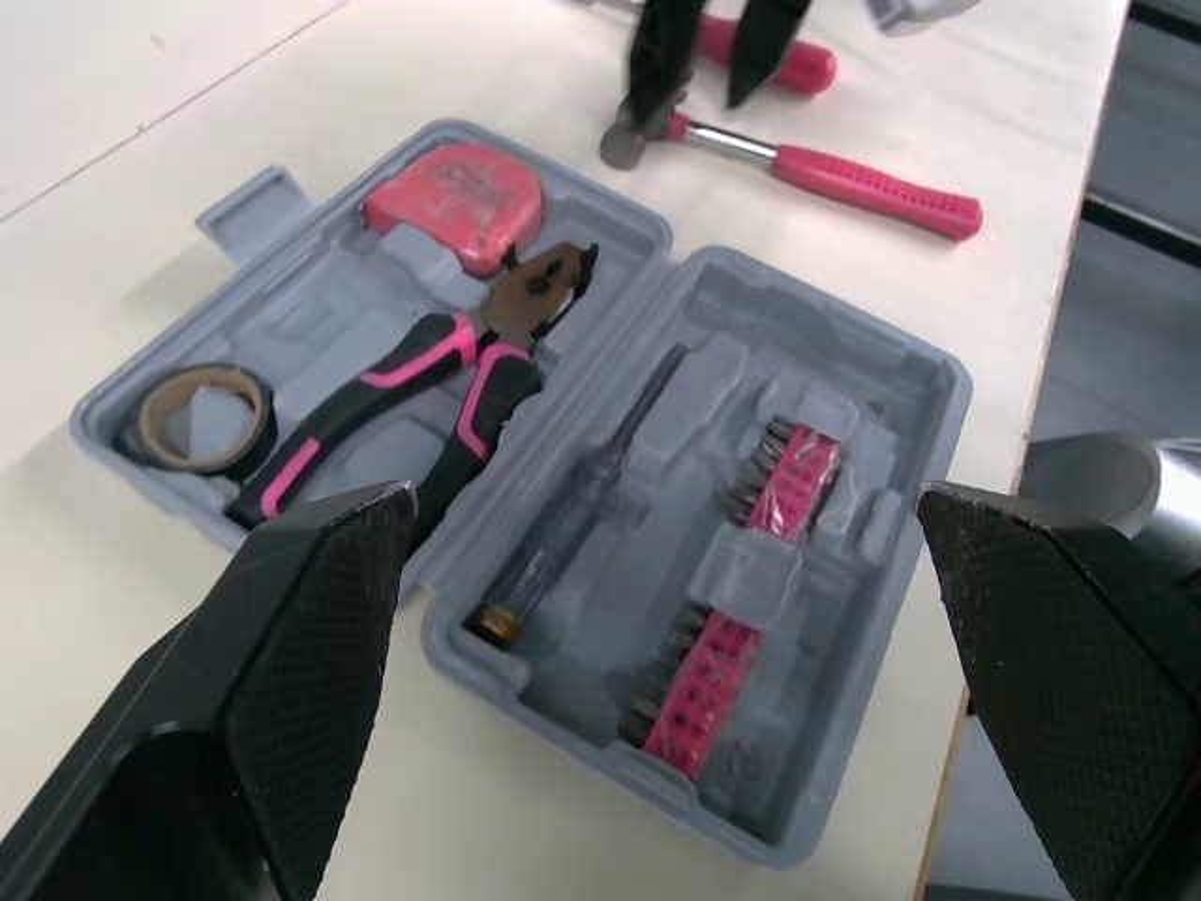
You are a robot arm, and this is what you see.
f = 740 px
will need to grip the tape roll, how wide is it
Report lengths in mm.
45
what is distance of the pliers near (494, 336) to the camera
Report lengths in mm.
264
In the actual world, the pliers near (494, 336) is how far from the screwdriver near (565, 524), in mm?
77
